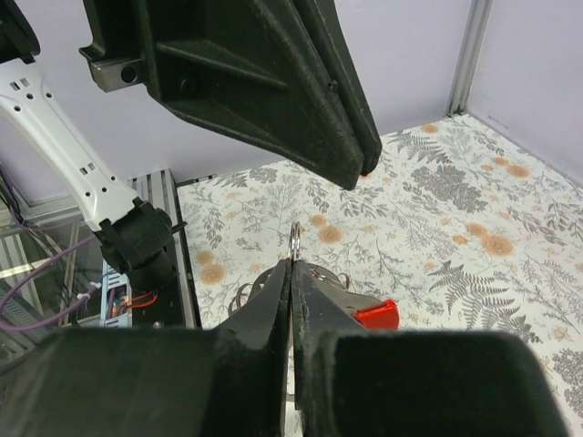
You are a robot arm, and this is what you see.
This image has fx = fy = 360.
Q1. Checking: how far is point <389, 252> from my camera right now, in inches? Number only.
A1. 22.2

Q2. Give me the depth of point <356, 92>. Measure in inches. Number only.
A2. 4.4

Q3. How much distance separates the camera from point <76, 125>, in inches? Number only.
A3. 25.9

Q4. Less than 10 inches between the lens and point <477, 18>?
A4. No.

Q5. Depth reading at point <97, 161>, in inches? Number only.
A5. 16.7

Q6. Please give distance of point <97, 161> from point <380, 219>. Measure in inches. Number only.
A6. 17.2

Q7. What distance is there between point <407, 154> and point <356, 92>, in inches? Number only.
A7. 27.1

